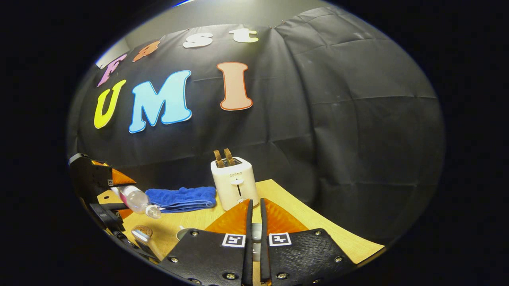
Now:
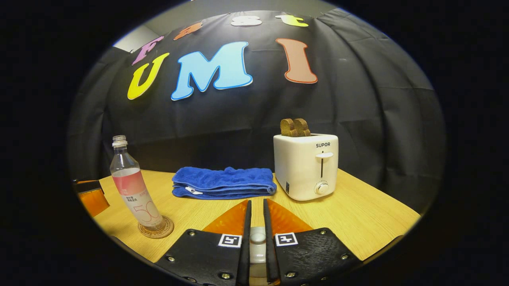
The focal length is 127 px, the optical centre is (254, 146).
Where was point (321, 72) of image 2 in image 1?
[258, 94]
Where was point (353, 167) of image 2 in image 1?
[287, 179]
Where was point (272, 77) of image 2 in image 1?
[211, 106]
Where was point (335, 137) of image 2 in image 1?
[249, 166]
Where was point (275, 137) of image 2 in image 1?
[211, 164]
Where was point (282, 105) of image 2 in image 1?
[219, 132]
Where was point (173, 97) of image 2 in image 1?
[131, 130]
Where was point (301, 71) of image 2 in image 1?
[237, 97]
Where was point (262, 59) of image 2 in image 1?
[202, 89]
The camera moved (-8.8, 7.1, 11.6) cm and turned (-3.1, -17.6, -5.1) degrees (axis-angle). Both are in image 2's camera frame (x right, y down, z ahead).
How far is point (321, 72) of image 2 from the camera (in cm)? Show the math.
In image 1: (258, 94)
Lens distortion: too large to triangulate
Depth ≈ 43.0 cm
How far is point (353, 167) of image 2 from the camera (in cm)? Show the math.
In image 1: (287, 179)
Lens distortion: too large to triangulate
Depth ≈ 41.3 cm
